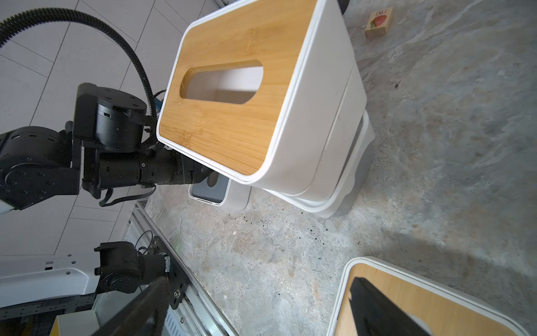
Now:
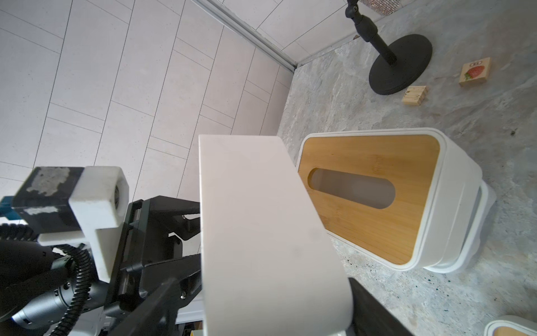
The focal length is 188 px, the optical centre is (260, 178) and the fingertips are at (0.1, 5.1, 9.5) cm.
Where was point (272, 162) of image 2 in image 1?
out of view
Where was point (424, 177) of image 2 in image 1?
[295, 44]
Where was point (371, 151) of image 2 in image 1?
[247, 24]
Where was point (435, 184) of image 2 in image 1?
[305, 47]
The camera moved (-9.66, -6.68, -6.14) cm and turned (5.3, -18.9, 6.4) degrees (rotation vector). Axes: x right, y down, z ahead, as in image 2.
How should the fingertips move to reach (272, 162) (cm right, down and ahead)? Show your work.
In image 1: out of view, so can't triangulate
Estimated depth ≈ 12.4 cm
Right of the camera ≈ 0.8 cm
Down from the camera ≈ -0.9 cm
From the fingertips = (right, down, depth) - fingertips = (0.8, -0.9, 12.4) - (0.1, 5.1, 9.5) = (0.7, -6.0, 2.9) cm
Is that point where the fingertips would close? no
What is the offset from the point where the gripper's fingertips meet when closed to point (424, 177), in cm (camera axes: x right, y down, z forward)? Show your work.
In image 1: (295, 44)
Lens distortion: small
Corrected for the turn = (295, 44) rotated by (-5.3, 18.9, -6.4) degrees = (345, 50)
Disparity in y = 50 - 177 = -127 px
Pixels from centre = 50 - 178 = -128 px
Depth = (focal length · move down - pixels from centre · move ahead) / disparity = (188 · (-6.68) - (-128) · (-6.14)) / (-127) = (-1255.84 - 785.92) / (-127) = -2041.76 / (-127) = 16.1 cm
Right of the camera = (x - centre x) · depth / focal length = (424 - 260) · 16.1 / 188 = 14.0 cm
Down from the camera = (y - centre y) · depth / focal length = (177 - 178) · 16.1 / 188 = -0.1 cm
From the fingertips = (right, down, depth) - fingertips = (14.0, -0.1, 16.1) - (0.1, 5.1, 9.5) = (13.9, -5.2, 6.6) cm
Is that point where the fingertips would close? no
